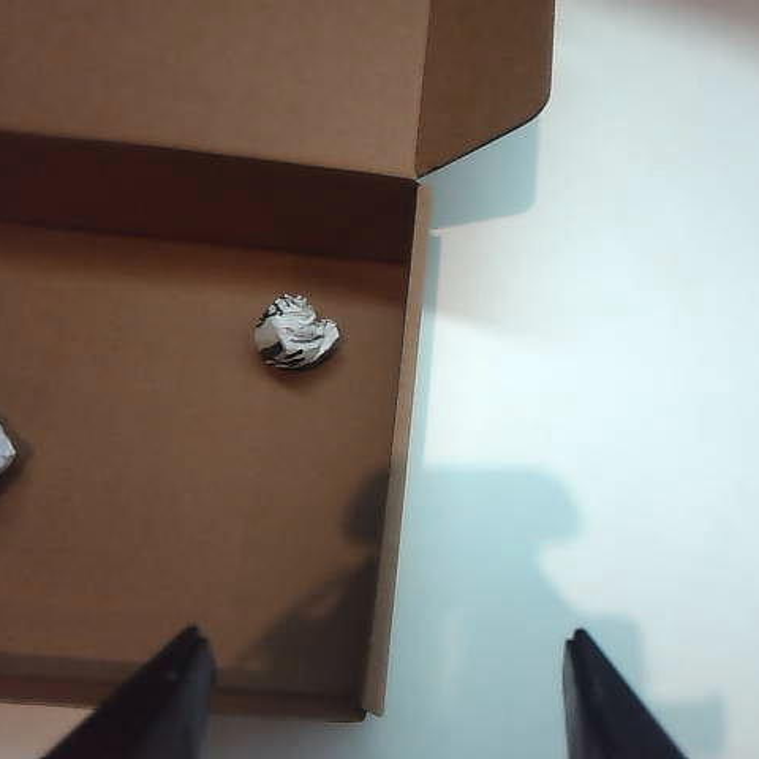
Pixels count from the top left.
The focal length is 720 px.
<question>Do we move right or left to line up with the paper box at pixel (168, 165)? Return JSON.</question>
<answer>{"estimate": "left"}</answer>
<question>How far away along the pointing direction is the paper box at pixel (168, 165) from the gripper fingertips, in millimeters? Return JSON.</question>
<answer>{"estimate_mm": 212}</answer>
